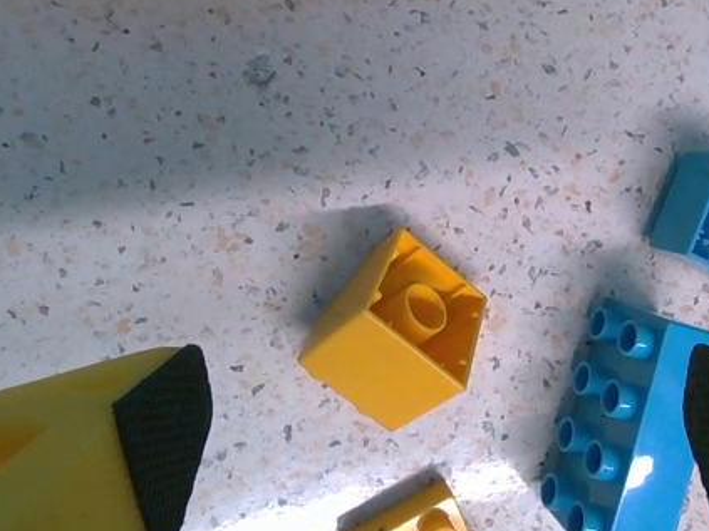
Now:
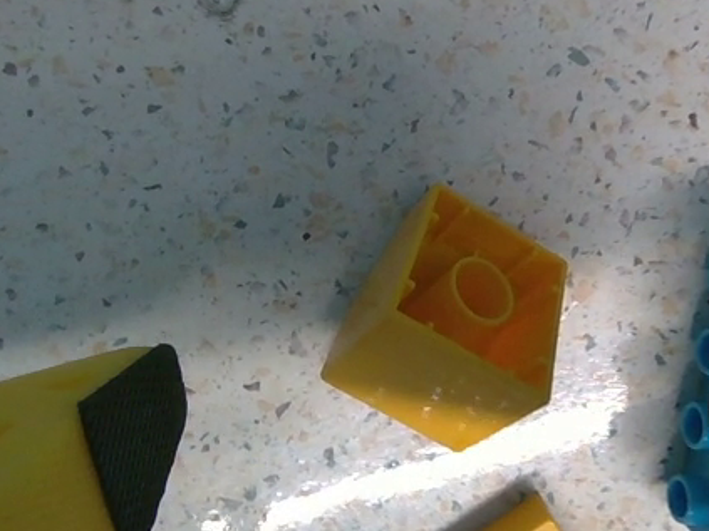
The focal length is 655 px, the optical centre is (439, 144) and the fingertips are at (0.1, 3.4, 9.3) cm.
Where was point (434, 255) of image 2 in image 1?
[394, 278]
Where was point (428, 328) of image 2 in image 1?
[388, 326]
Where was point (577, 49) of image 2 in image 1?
[511, 143]
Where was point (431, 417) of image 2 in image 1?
[375, 401]
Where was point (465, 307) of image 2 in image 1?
[413, 317]
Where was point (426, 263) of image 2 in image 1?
[389, 283]
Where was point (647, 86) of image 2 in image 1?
[558, 177]
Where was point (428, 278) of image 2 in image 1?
[389, 294]
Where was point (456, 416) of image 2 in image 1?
[394, 400]
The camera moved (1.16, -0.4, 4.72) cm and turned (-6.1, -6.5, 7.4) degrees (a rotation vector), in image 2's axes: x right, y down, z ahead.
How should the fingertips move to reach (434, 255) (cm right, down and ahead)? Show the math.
Match in image 1: (394, 278)
Lens distortion: small
With the camera's turn undone = (394, 278) rotated by (6.1, 6.5, -7.4) degrees = (481, 207)
Shift in y = 207 − 255 = -48 px
Pixels from centre = 207 − 144 = 63 px
Depth = (focal length × move down − pixels from centre × move ahead) / shift = (655 × (-0.4) − 63 × 4.72) / (-48) = (-262 − 297.36) / (-48) = -559.36 / (-48) = 11.7 cm
Right of the camera = (x − centre x) × depth / focal length = (434 − 439) × 11.7 / 655 = -0.1 cm
Down from the camera = (y − centre y) × depth / focal length = (255 − 144) × 11.7 / 655 = 2.0 cm
From the fingertips = (right, down, depth) − fingertips = (-0.1, 2.0, 11.7) − (0.1, 3.4, 9.3) = (-0.2, -1.4, 2.4) cm
Between the fingers? no
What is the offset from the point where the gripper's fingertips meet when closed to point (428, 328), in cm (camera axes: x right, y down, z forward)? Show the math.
Match in image 1: (388, 326)
Lens distortion: small
With the camera's turn undone = (388, 326) rotated by (6.1, 6.5, -7.4) degrees = (481, 253)
Shift in y = 253 − 328 = -75 px
Pixels from centre = 253 − 144 = 109 px
Depth = (focal length × move down − pixels from centre × move ahead) / shift = (655 × (-0.4) − 109 × 4.72) / (-75) = (-262 − 514.48) / (-75) = -776.48 / (-75) = 10.4 cm
Right of the camera = (x − centre x) × depth / focal length = (428 − 439) × 10.4 / 655 = -0.2 cm
Down from the camera = (y − centre y) × depth / focal length = (328 − 144) × 10.4 / 655 = 2.9 cm
From the fingertips = (right, down, depth) − fingertips = (-0.2, 2.9, 10.4) − (0.1, 3.4, 9.3) = (-0.3, -0.5, 1.1) cm
Between the fingers? maybe
